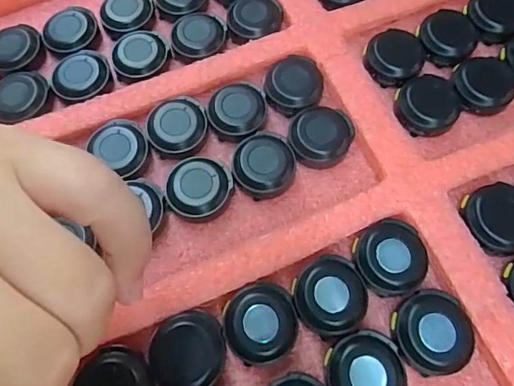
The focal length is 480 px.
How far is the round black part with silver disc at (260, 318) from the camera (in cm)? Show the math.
Opposite edges: (261, 281), (261, 365)
Real size ~ 3.4 cm
Size in pixels = 365 - 281 = 84 px
Depth = focal length * real size / size in pixels = 480 * 3.4 / 84 = 19.4 cm
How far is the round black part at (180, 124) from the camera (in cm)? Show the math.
Opposite edges: (146, 127), (208, 127)
Real size ~ 3.1 cm
Size in pixels = 208 - 146 = 62 px
Depth = focal length * real size / size in pixels = 480 * 3.1 / 62 = 24.0 cm
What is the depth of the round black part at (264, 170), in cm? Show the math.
Opposite edges: (263, 132), (263, 200)
Real size ~ 3.2 cm
Size in pixels = 200 - 132 = 68 px
Depth = focal length * real size / size in pixels = 480 * 3.2 / 68 = 22.6 cm
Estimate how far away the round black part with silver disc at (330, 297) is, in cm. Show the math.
Opposite edges: (330, 254), (330, 339)
Real size ~ 3.5 cm
Size in pixels = 339 - 254 = 85 px
Depth = focal length * real size / size in pixels = 480 * 3.5 / 85 = 19.8 cm
